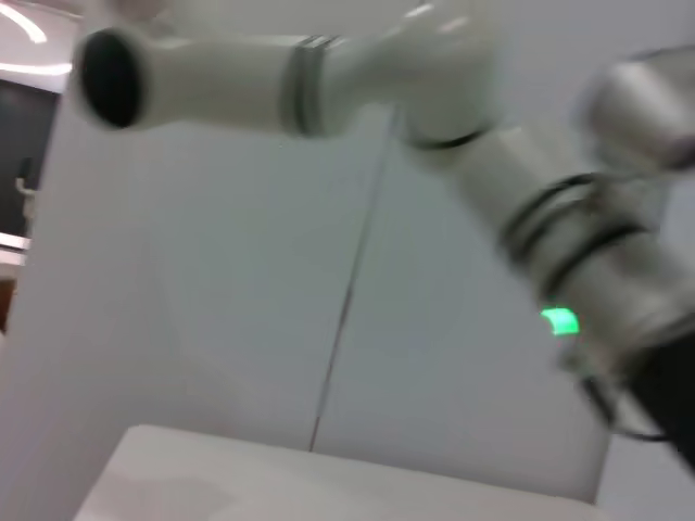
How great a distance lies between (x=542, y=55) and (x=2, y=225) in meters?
4.84

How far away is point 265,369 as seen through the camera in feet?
2.56

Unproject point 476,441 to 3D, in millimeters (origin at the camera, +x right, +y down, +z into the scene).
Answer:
(153, 227, 836)

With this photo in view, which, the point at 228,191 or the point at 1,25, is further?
the point at 1,25

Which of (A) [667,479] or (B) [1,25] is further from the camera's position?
(B) [1,25]

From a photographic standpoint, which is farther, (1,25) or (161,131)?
(1,25)

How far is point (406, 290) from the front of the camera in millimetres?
799

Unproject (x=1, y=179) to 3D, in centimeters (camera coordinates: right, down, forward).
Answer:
(-252.3, -59.0, 474.6)

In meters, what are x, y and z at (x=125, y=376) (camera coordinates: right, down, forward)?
(-0.261, 0.130, 0.753)

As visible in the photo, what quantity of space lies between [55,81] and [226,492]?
4724 mm

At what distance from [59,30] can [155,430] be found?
14.537 feet

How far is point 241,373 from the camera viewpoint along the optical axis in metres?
0.78

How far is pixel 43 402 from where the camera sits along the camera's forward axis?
742 mm

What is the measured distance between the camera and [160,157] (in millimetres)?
738

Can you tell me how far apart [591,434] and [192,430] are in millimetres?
506

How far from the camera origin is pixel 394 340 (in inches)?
31.59

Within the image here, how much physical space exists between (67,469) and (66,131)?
37.9cm

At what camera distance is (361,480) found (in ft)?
2.37

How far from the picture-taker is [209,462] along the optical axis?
0.66 metres

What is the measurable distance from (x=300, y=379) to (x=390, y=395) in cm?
11.4

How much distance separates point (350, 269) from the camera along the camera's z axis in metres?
0.79
